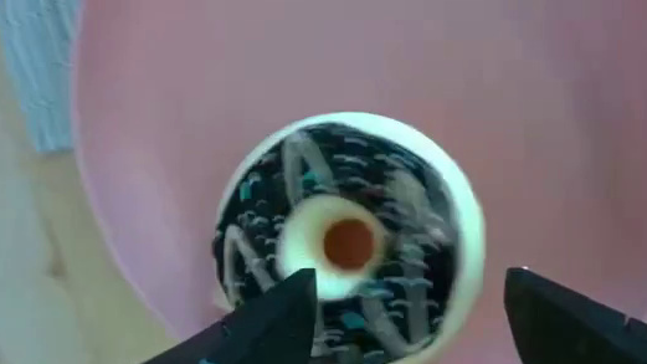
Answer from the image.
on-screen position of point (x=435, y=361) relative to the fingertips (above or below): below
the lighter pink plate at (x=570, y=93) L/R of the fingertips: right
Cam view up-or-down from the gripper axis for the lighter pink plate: up
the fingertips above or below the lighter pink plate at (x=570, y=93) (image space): below
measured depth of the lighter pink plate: 5 inches
